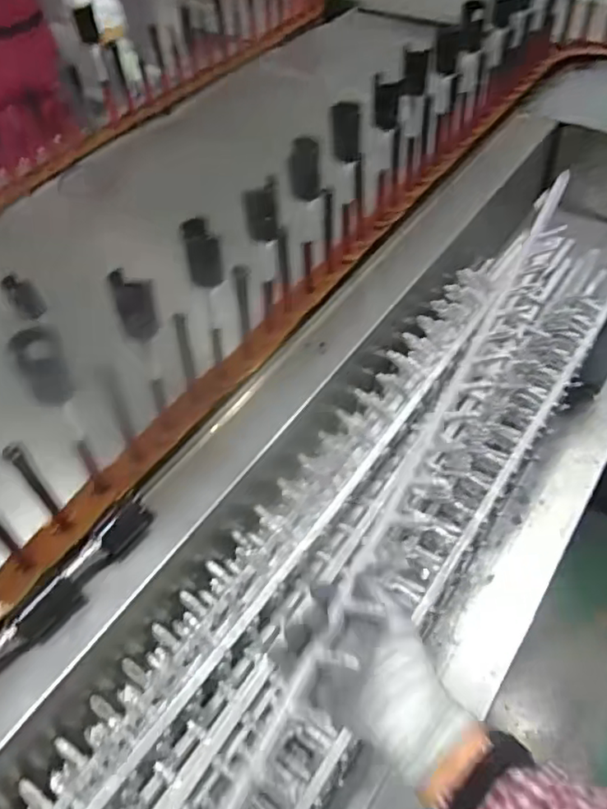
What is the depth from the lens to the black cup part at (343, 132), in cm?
78.1
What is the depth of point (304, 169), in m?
0.723
